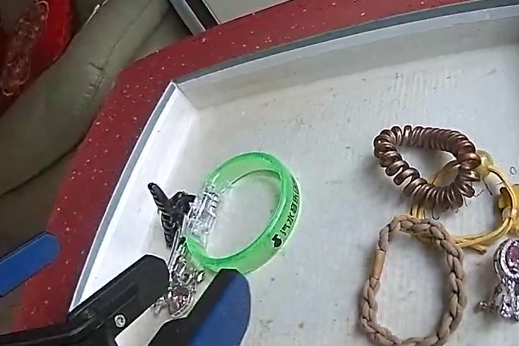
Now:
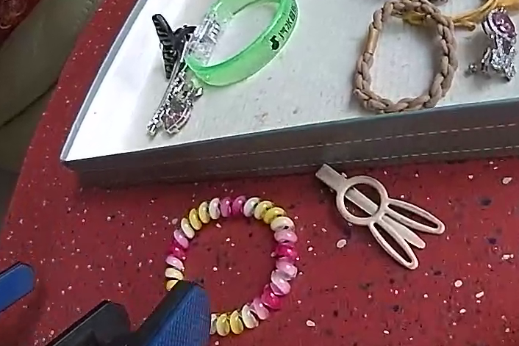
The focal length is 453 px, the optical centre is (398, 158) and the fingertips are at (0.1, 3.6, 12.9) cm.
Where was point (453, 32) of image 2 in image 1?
[463, 260]
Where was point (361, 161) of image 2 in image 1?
out of view
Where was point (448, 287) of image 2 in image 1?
out of view
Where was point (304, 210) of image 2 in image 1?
out of view
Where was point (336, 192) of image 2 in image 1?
out of view
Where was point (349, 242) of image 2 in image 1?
out of view
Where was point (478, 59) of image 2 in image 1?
[488, 297]
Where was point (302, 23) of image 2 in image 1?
[304, 214]
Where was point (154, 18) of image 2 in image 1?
[150, 186]
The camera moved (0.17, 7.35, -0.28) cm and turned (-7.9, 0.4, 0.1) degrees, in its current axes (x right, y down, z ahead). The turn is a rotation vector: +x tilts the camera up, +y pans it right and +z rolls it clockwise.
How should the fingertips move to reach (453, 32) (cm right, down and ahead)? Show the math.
In image 1: (463, 260)
Lens distortion: small
Corrected for the turn = (463, 260) rotated by (7.9, -0.4, -0.1) degrees = (459, 196)
Disparity in y = 196 − 32 = 164 px
Pixels from centre = 196 − 158 = 38 px
Depth = (focal length × move down − pixels from centre × move ahead) ÷ disparity = (453 × 7.35 − 38 × (-0.28)) ÷ 164 = (3329.55 − (-10.64)) ÷ 164 = 3340.19 ÷ 164 = 20.4 cm
Right of the camera ≈ 2.6 cm
Down from the camera ≈ -5.8 cm
Offset = (right, down, depth) − fingertips = (2.6, -5.8, 20.4) − (0.1, 3.6, 12.9) = (2.5, -9.4, 7.5) cm
Would the fingertips close on that exact spot? no
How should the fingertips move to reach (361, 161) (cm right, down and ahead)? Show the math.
In image 1: out of view, so can't triangulate
Depth by eye ≈ 18.1 cm
Right of the camera = (x − centre x) × depth ÷ focal length = (361 − 398) × 18.1 ÷ 453 = -1.5 cm
Down from the camera = (y − centre y) × depth ÷ focal length = (161 − 158) × 18.1 ÷ 453 = 0.1 cm
Offset = (right, down, depth) − fingertips = (-1.5, 0.1, 18.1) − (0.1, 3.6, 12.9) = (-1.6, -3.5, 5.2) cm
Would the fingertips close on that exact spot? no
